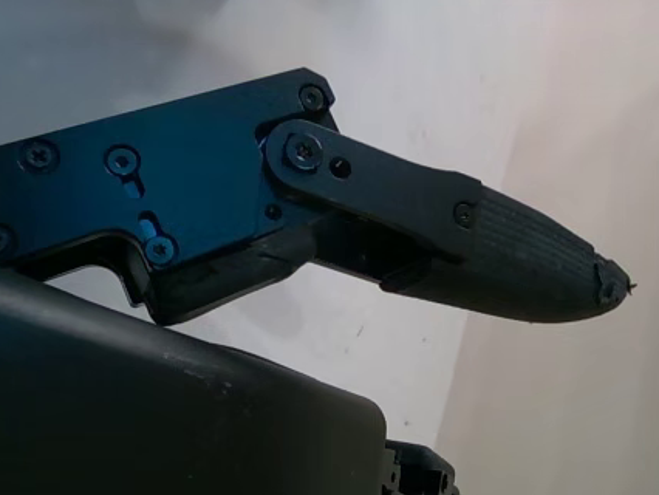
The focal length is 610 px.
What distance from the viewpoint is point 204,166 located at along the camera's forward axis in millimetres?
82

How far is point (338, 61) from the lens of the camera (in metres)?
0.348

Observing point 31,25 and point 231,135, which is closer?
point 231,135

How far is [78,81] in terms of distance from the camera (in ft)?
0.692

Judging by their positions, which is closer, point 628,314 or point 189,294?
point 189,294

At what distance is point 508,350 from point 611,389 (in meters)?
0.162

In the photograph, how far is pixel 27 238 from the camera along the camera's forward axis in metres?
0.072

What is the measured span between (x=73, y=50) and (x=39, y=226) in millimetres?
159

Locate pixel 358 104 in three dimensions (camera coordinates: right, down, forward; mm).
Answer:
(18, -87, 372)

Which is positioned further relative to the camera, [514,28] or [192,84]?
[514,28]

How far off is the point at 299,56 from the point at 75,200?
25.9cm

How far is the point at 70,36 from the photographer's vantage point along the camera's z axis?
20.6 centimetres

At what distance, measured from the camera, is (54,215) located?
0.241 ft

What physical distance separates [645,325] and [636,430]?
0.152 meters

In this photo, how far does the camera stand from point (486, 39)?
1.854ft

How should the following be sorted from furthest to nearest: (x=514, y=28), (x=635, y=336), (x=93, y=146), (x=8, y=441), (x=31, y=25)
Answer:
(x=635, y=336)
(x=514, y=28)
(x=31, y=25)
(x=93, y=146)
(x=8, y=441)

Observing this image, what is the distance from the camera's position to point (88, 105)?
21.6 cm

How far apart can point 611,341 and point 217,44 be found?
814mm

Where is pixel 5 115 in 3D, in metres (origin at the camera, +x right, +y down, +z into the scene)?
(-0.101, -0.041, 0.191)

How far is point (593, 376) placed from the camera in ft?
2.913

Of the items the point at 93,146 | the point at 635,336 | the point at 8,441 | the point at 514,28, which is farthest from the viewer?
the point at 635,336

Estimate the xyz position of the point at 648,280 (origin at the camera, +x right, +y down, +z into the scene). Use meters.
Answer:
(0.478, 0.050, 0.894)
